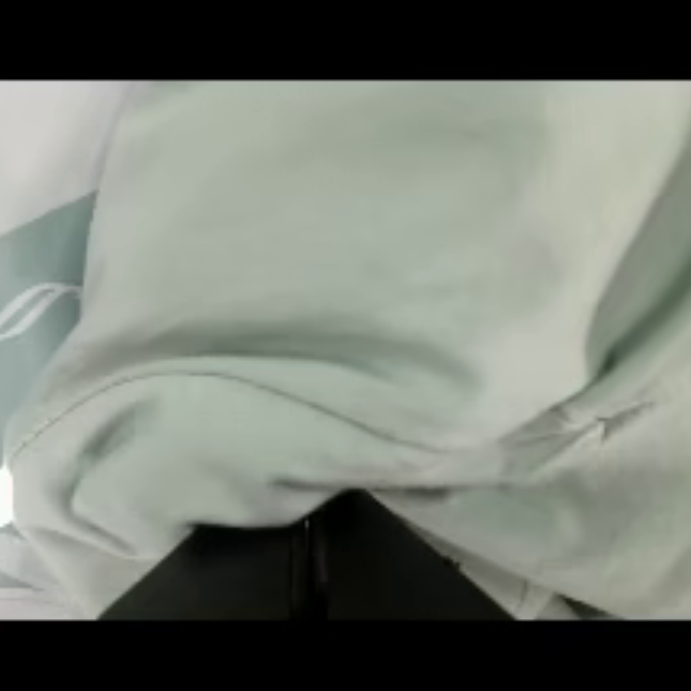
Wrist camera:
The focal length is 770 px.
[request] How far is the spot at <30, 178> from where the picture was taken in mm? No need to be exact.
[reply] ~158 mm
[request] How far is the spot at <104, 104> from where the picture was taken in mm? No need to be exact.
[reply] ~154 mm
[request] How far is the spot at <14, 117> from where the picture was taken in mm? No need to be exact.
[reply] ~151 mm
[request] How far is the spot at <1, 126> from where the picture was taken in mm? No need to be exact.
[reply] ~152 mm
[request] Measure the spot at <1, 126> to the spot at <14, 117>, straight line. (Unit: mm) No need to be exact.
[reply] ~3 mm
